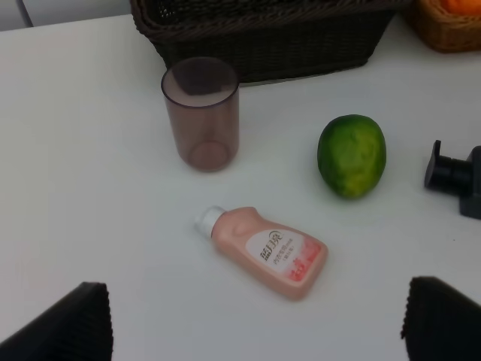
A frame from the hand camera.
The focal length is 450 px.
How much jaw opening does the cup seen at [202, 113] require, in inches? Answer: approx. 2.5 in
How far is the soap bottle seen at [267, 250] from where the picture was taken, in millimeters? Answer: approx. 376 mm
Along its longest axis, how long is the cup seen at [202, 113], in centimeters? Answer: approx. 10.9 cm
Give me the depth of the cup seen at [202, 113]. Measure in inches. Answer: approx. 15.3 in
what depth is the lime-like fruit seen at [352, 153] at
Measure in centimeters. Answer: approx. 40.8 cm
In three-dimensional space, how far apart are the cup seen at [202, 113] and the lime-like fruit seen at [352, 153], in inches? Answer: approx. 5.4 in
